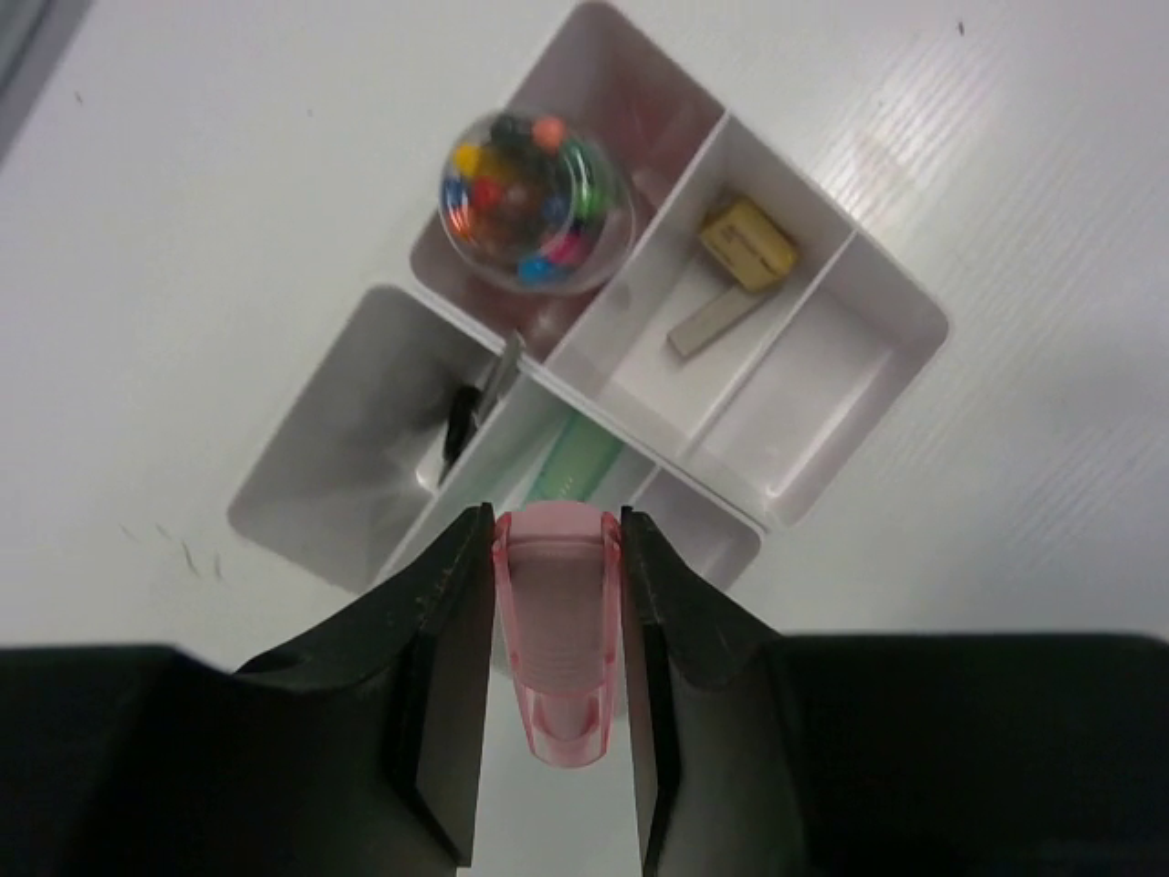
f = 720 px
Estimate the actual length of the yellow eraser seen at (740, 236).
A. 0.017 m
B. 0.071 m
C. 0.146 m
D. 0.035 m
=> D.
gripper aperture needed for the yellow eraser seen at (740, 236)?
=> 0.024 m
Is the white organiser tray nearer the camera than the yellow eraser seen at (740, 236), or is it the reverse?
A. the yellow eraser
B. the white organiser tray
=> A.
Can you measure the yellow eraser seen at (740, 236) to the white organiser tray seen at (737, 433)?
A. 0.090 m
B. 0.151 m
C. 0.254 m
D. 0.054 m
=> A.
